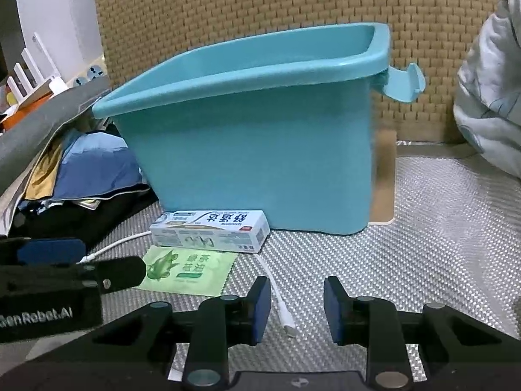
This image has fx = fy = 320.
far object the teal plastic bin located at (x=264, y=123) vs the white toothpaste box located at (x=216, y=231) ... The white toothpaste box
the white toothpaste box located at (x=216, y=231) width across ... 3.6 cm
distance the white toothpaste box located at (x=216, y=231) to the teal plastic bin located at (x=264, y=123) ... 10.7 cm
